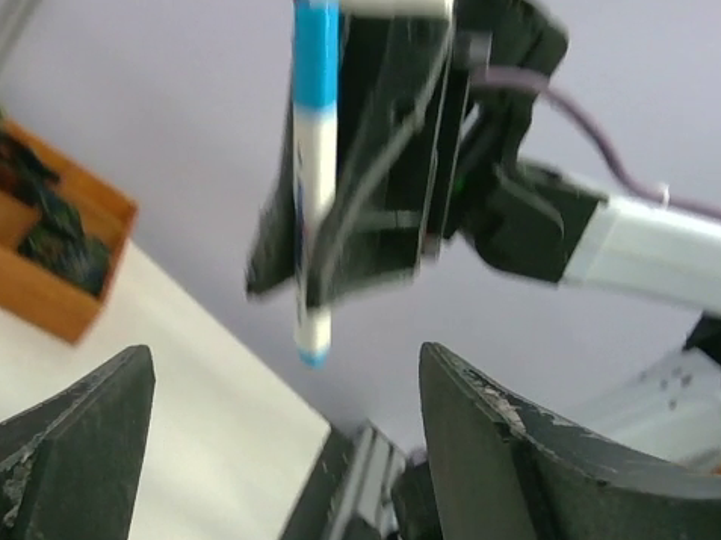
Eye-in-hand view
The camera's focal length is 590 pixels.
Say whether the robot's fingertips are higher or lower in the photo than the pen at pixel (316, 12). Lower.
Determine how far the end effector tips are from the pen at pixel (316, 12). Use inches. 3.6in.
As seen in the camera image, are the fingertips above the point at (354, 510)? Yes.
